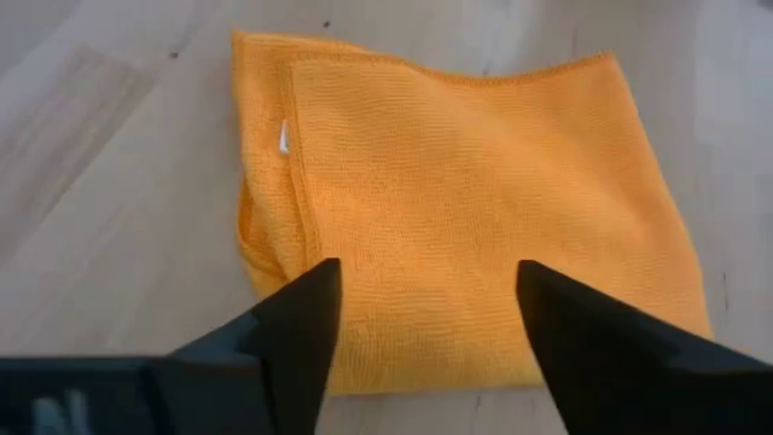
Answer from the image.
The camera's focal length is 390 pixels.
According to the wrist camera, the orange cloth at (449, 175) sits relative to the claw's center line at 0.5 inches up.
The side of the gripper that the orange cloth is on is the right.
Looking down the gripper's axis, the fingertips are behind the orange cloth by 2.7 inches.
